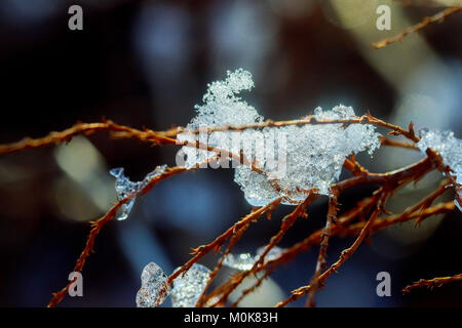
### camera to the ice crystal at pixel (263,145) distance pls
~4.3 inches

